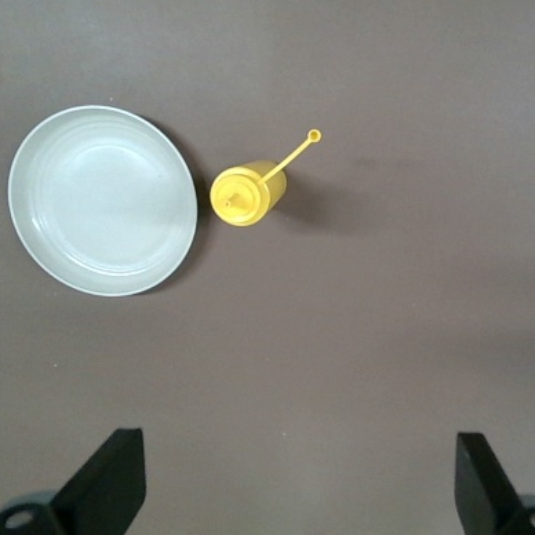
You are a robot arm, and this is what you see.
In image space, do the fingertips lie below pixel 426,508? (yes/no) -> No.
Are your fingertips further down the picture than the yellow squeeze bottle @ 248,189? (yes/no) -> Yes.
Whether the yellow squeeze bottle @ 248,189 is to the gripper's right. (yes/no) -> No.
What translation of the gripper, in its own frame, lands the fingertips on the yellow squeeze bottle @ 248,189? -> Left: 5.8 cm, up: 7.7 cm, forward: 26.4 cm.
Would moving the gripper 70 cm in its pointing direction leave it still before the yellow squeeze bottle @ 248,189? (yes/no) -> No.
